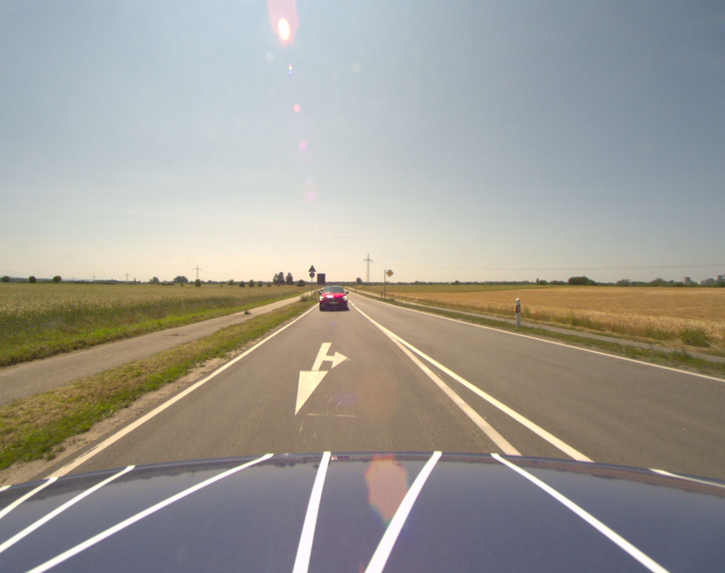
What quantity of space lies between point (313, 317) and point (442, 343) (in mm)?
9251

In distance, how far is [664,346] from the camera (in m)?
13.2

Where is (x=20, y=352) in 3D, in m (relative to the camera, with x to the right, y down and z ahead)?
(-8.56, 1.66, 7.26)

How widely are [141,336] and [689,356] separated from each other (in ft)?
60.3

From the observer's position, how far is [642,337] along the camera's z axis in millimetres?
15072

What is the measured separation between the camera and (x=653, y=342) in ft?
47.1

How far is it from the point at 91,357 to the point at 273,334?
5.34 meters

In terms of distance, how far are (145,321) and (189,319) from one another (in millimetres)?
2005

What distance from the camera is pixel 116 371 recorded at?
6616 millimetres

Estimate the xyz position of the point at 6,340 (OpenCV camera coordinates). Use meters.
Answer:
(-9.95, 1.50, 8.06)

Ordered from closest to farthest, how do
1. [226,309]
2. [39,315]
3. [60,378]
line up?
[60,378]
[39,315]
[226,309]

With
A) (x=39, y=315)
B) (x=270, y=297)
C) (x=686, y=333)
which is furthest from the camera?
(x=270, y=297)

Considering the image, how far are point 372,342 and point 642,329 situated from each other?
12822 mm

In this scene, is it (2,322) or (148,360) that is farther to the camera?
(2,322)

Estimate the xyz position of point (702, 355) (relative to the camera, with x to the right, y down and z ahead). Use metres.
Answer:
(10.93, 2.26, 11.93)

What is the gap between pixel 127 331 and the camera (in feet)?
35.3

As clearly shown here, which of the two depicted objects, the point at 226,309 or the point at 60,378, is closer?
the point at 60,378

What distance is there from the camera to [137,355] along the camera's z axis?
8.35 m

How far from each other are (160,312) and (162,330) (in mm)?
3420

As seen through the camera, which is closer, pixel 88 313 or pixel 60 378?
pixel 60 378

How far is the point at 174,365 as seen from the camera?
660 cm

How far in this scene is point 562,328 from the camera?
18.1 meters

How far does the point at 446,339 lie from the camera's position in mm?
9961
